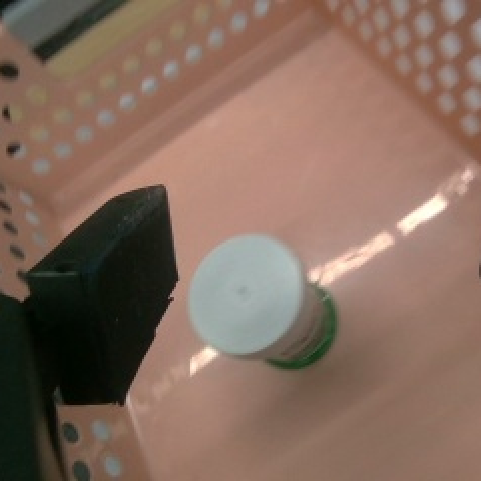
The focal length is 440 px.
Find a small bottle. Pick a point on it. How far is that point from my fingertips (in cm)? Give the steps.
Where the fingertips would meet: pixel (326, 222), depth: about 10.8 cm
Small bottle: pixel (261, 313), depth: about 13.8 cm
Forward = object depth - fingertip depth = 13.8 - 10.8 = 3.0 cm
Right of the fingertips: about -1.9 cm
Down from the fingertips: about 2.7 cm
Distance = sqrt(forward^2 + right^2 + down^2) = sqrt(3.0^2 + (-1.9)^2 + 2.7^2) = 4.5 cm
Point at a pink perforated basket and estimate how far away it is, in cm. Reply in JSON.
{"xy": [329, 121], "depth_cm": 22.1}
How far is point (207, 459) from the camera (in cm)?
17.8
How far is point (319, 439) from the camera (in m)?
0.171
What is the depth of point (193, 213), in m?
0.224
